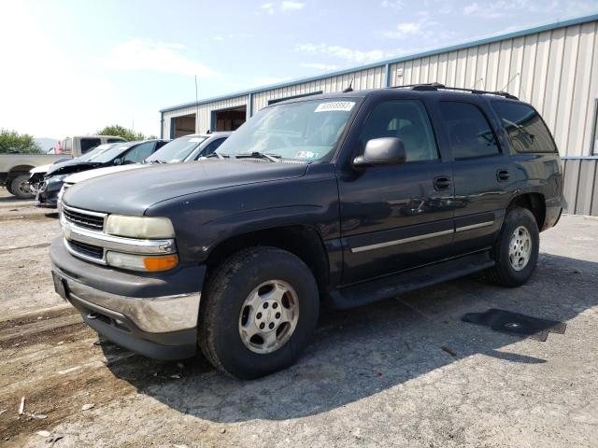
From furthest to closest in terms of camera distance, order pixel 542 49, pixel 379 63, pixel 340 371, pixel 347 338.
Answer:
pixel 379 63, pixel 542 49, pixel 347 338, pixel 340 371

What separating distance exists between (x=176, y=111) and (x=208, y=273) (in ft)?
91.8

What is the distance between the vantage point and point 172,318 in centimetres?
246

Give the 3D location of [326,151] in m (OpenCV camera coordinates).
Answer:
(0.19, -0.51, 3.24)

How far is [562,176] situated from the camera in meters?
5.24

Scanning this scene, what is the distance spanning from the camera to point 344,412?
2.52 meters

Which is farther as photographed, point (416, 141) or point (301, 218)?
point (416, 141)

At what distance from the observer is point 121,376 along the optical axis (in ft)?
9.67

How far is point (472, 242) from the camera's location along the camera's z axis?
420cm

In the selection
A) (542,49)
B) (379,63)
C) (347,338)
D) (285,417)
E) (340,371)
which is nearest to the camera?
(285,417)

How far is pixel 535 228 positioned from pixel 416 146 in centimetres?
205

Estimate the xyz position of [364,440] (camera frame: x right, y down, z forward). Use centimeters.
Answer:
(33, 107, 228)

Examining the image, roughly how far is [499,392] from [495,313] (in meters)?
1.49

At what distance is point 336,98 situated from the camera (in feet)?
12.1

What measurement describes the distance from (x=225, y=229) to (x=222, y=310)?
0.46m

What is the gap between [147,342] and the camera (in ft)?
8.39

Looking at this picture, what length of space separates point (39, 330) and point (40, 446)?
1711 mm

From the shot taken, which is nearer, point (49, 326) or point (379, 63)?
point (49, 326)

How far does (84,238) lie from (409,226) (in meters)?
2.29

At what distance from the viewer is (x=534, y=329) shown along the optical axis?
12.2ft

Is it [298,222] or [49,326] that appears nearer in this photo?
[298,222]

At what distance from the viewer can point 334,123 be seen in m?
3.44

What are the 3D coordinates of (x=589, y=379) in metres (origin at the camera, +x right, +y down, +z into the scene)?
(1.84, 0.98, 2.90)
